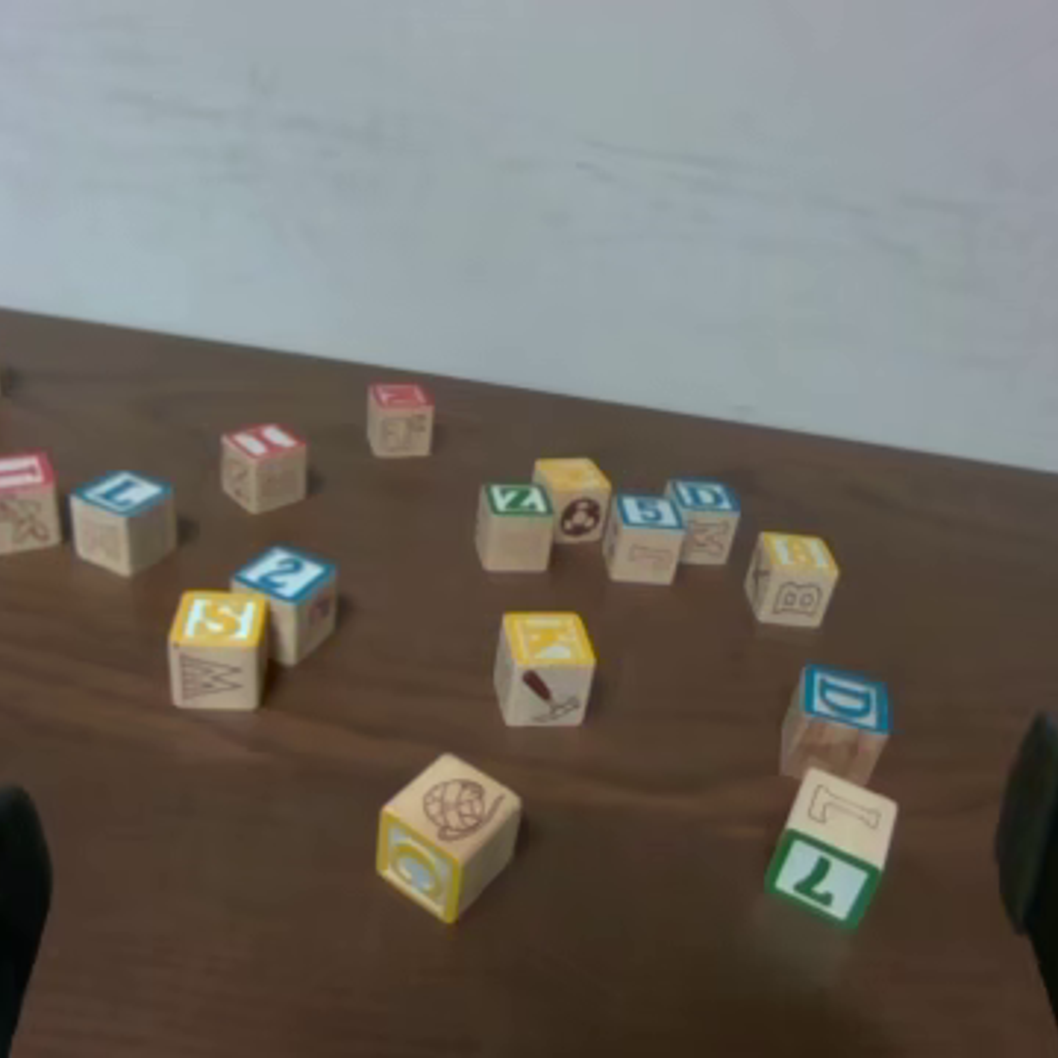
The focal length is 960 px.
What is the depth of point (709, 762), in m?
0.352
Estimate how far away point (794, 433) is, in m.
0.613
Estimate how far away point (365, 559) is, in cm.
42.9
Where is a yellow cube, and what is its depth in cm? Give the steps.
Location: (451, 839)
Endpoints: (400, 892), (490, 779)
Size in the image = √((490 - 400)² + (892 - 779)²) = 144 px
Actual size ≈ 4.2 cm
Distance from the camera = focal length × actual size / size in the image = 960 × 4.2 / 144 = 28.0 cm
